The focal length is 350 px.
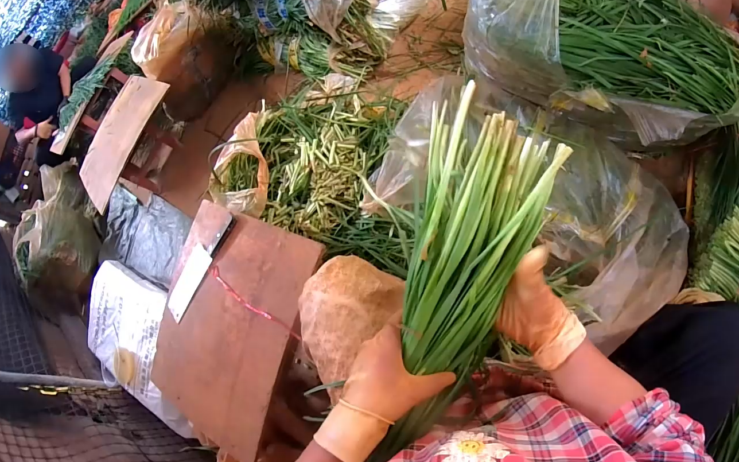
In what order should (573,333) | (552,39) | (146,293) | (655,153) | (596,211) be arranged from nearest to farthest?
(573,333) < (552,39) < (596,211) < (655,153) < (146,293)

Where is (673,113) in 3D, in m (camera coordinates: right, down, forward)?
(0.459, -0.208, 0.379)

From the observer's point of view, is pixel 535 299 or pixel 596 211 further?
pixel 596 211

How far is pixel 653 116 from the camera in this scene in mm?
403

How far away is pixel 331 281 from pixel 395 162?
278mm

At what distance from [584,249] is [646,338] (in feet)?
0.673

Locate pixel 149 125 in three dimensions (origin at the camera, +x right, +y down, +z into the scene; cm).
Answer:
(-109.1, -52.3, 141.7)

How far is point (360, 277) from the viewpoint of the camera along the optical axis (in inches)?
18.03

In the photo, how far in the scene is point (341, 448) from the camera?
267 millimetres

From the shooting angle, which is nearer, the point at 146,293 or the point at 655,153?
the point at 655,153

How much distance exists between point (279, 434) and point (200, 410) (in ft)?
0.601

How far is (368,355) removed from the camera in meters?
0.325

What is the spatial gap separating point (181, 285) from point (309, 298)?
1.411 ft

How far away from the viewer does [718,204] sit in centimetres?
50.8

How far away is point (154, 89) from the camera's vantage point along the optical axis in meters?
1.026

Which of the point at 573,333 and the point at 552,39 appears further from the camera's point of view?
the point at 552,39

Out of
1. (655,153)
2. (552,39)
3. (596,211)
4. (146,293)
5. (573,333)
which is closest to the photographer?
(573,333)

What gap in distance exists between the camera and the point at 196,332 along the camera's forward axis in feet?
2.146

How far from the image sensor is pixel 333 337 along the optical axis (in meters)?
0.420

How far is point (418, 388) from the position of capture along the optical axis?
30.0 cm

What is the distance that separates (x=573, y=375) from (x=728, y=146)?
0.770m

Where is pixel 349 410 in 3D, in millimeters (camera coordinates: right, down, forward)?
(-23, 158, 288)

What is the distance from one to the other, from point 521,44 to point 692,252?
0.606 m
